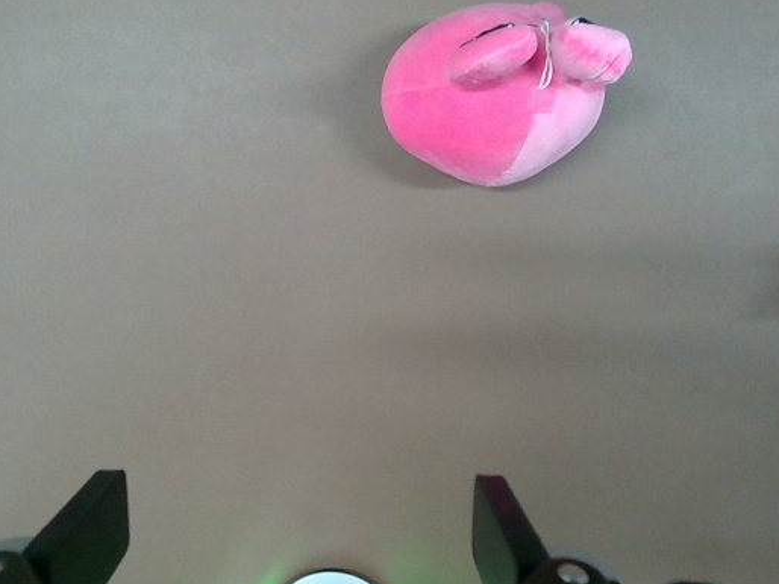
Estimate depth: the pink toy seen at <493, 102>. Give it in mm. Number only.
440
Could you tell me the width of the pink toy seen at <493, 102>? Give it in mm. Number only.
168
